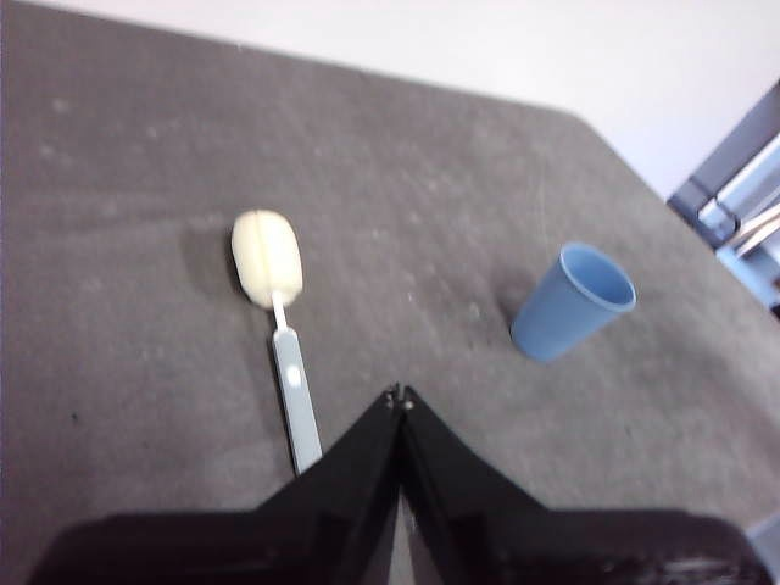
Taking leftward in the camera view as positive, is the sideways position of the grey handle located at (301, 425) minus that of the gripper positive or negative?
positive
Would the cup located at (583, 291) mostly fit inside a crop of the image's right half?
yes
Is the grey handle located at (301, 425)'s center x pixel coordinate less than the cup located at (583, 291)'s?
yes
